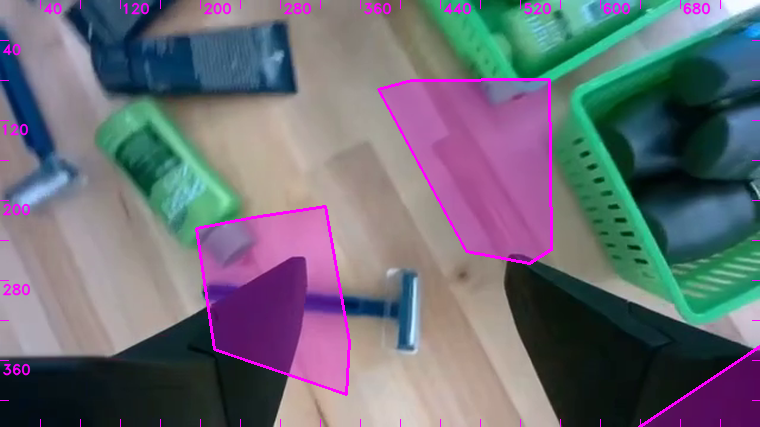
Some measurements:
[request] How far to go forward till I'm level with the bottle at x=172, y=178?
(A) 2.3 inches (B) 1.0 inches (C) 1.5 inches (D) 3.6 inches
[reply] D
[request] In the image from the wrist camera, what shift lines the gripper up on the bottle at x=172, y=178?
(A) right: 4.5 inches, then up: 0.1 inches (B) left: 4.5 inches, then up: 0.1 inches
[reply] B
